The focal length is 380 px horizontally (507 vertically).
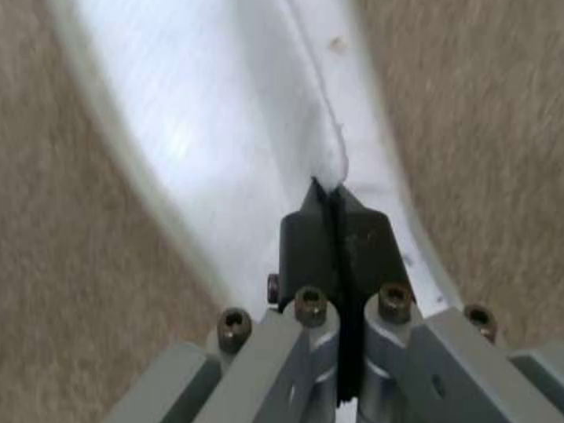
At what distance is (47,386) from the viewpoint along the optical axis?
240 mm

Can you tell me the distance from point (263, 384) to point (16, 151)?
20.7 cm

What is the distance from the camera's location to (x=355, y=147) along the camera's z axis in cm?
18.0

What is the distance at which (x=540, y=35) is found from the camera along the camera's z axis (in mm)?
161

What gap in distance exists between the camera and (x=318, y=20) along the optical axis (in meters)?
0.172

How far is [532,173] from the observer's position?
172 millimetres

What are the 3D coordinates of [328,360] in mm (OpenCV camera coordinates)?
(11, 26, 90)

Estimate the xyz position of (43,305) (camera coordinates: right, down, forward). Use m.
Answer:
(-0.140, 0.042, 0.229)

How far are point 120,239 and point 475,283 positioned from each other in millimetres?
187

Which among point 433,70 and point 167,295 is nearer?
point 433,70

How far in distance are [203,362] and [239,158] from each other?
108mm

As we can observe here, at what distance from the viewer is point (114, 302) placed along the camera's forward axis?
22.1cm

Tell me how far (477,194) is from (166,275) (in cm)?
16.2

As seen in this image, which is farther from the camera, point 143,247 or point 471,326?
point 143,247

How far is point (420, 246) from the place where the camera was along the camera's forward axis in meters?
0.183

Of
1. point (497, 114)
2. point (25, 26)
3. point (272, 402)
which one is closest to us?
point (272, 402)

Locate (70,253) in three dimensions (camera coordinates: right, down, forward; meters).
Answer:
(-0.119, 0.018, 0.220)

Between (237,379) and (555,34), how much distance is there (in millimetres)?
173

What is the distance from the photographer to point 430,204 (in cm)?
18.3

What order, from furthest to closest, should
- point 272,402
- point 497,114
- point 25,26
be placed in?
point 25,26 → point 497,114 → point 272,402

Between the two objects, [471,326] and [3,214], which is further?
[3,214]

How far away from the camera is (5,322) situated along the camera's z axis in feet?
0.773

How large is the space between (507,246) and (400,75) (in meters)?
0.080
